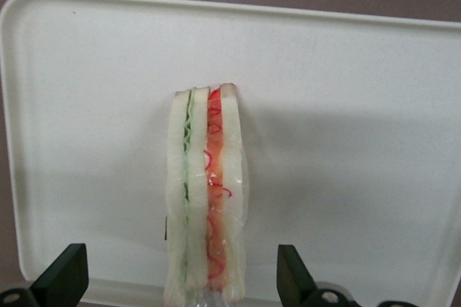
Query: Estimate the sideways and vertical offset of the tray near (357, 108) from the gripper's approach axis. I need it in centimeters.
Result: Right by 12.4 centimeters, then up by 6.6 centimeters
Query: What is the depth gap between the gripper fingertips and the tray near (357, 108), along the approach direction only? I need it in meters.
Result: 0.089 meters
